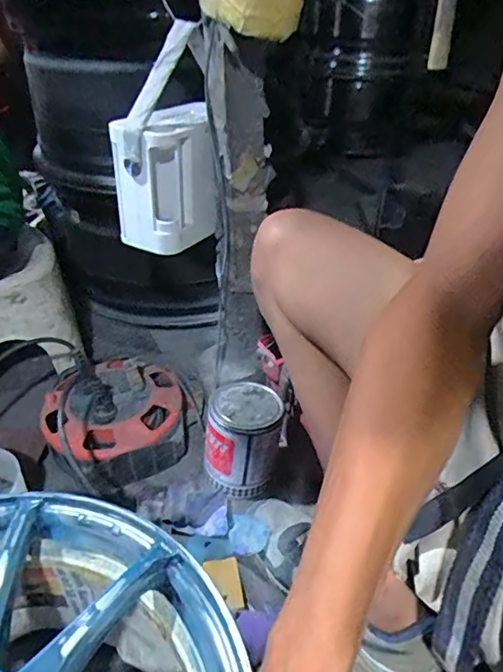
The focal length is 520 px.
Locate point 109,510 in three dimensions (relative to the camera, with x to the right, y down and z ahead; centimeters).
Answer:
(-13.0, 15.9, 47.3)

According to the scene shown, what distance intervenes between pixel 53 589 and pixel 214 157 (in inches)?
21.16

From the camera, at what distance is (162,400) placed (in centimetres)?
78.2

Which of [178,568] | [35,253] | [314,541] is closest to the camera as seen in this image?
[314,541]

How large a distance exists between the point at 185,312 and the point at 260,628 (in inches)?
24.27

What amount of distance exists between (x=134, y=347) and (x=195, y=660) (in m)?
0.641

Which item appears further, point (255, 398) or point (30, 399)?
point (30, 399)

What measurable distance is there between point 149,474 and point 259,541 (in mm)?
207

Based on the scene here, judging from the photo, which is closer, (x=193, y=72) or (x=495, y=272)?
(x=495, y=272)

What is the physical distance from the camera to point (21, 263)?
786 millimetres

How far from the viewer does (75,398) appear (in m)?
0.745

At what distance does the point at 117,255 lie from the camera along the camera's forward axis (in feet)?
3.170

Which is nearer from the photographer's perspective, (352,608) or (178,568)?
(352,608)

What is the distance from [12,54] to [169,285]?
56.6cm

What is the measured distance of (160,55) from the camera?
2.064 ft

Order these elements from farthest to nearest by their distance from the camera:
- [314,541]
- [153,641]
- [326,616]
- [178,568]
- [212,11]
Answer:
1. [212,11]
2. [153,641]
3. [178,568]
4. [314,541]
5. [326,616]

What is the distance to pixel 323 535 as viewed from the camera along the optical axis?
1.014 ft

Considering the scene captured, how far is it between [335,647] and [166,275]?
810 millimetres

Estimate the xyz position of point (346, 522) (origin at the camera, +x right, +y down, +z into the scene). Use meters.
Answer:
(0.056, 0.110, 0.305)

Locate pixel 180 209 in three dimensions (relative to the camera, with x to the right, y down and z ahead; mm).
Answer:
(-94, -169, 691)

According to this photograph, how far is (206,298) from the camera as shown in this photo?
3.407 feet

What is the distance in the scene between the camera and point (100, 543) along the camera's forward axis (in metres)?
0.476

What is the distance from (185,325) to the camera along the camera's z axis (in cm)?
104.9
